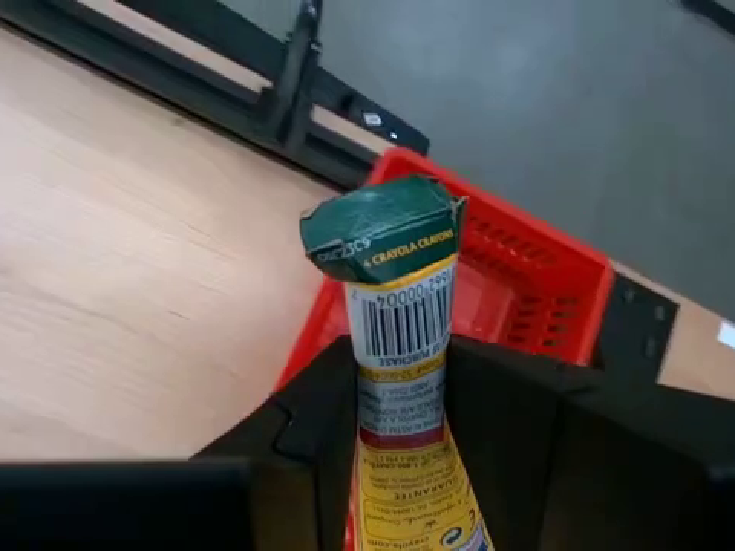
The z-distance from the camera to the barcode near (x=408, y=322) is nine centimetres.
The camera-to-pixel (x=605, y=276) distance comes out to twenty-one centimetres.
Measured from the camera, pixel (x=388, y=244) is nine centimetres away.
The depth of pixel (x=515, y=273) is twenty-four centimetres.
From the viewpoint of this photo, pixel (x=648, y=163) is one hundred thirty-six centimetres away.
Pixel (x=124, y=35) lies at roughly twenty-two centimetres from the camera.
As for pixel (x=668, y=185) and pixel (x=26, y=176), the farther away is pixel (x=668, y=185).
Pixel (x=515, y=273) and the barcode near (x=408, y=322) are sixteen centimetres apart.
